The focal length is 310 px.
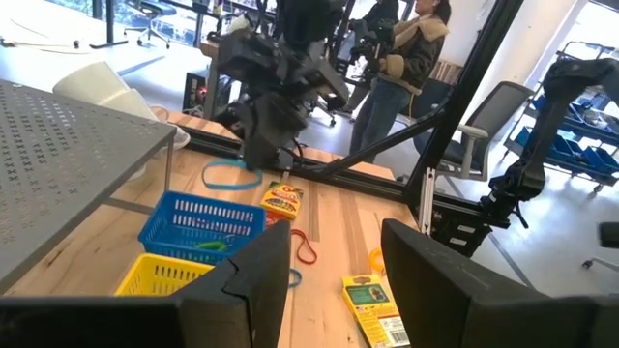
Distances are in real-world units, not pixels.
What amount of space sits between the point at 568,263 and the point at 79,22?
19.263 feet

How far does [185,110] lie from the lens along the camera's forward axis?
7.925 feet

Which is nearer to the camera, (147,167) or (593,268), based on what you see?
(147,167)

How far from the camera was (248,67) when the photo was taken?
33.4cm

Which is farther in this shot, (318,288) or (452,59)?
(452,59)

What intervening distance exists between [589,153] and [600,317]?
5.167m

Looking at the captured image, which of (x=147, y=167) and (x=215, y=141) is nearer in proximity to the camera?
(x=147, y=167)

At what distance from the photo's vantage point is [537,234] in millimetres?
2984

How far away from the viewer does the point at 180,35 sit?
376.6cm

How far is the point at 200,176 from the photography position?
0.624 metres

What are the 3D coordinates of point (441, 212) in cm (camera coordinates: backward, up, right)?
(-78.9, -8.9, 32.8)

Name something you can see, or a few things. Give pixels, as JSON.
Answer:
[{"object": "person", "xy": [401, 68]}]

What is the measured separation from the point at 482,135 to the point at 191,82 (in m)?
2.214

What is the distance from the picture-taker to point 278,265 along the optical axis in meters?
0.080

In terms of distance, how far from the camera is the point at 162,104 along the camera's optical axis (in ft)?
9.333

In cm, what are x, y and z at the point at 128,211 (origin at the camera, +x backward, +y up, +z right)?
(-48.3, -5.3, -28.5)

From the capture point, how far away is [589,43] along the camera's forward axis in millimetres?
3675

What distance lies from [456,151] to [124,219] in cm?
245.1
